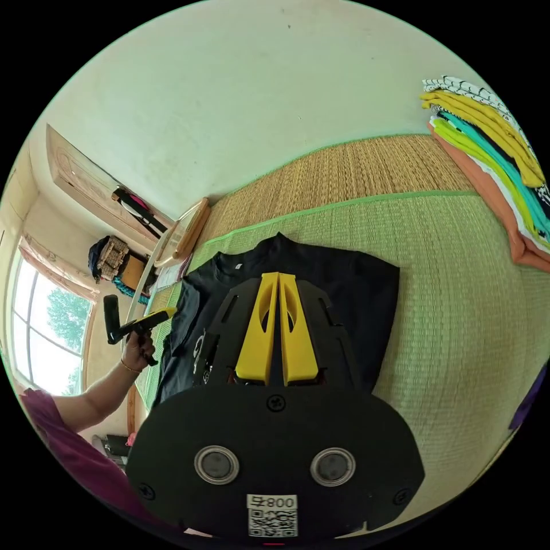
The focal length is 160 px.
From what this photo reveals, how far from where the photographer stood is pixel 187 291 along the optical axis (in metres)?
0.557

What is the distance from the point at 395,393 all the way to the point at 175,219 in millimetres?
1488

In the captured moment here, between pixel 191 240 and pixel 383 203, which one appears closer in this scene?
pixel 383 203

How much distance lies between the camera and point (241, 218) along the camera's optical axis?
21.99 inches

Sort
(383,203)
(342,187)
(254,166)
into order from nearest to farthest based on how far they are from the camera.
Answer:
(383,203), (342,187), (254,166)

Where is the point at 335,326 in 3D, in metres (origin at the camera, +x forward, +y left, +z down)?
(0.077, -0.030, 0.025)

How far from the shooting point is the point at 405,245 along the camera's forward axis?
0.718 ft

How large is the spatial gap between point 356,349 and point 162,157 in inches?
42.76

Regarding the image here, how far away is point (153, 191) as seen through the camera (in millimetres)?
792

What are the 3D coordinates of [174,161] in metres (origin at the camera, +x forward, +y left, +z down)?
(0.588, 0.533, -0.603)

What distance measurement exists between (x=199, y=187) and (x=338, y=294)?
906mm

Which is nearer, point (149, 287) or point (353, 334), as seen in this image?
point (353, 334)

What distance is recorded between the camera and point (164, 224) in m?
1.080

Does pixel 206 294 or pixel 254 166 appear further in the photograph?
pixel 254 166

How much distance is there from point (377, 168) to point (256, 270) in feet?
1.349

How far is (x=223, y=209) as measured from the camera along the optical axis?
70.1 cm

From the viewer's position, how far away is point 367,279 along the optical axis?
9.14 inches

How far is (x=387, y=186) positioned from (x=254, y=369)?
416 mm

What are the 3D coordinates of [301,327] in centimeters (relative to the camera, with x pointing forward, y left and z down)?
(7.7, -1.2, 2.5)

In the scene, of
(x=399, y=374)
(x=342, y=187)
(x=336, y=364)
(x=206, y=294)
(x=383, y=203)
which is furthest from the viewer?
(x=206, y=294)

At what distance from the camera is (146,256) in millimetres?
2082

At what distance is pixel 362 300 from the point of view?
0.738 feet

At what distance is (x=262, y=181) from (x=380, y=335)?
665 mm
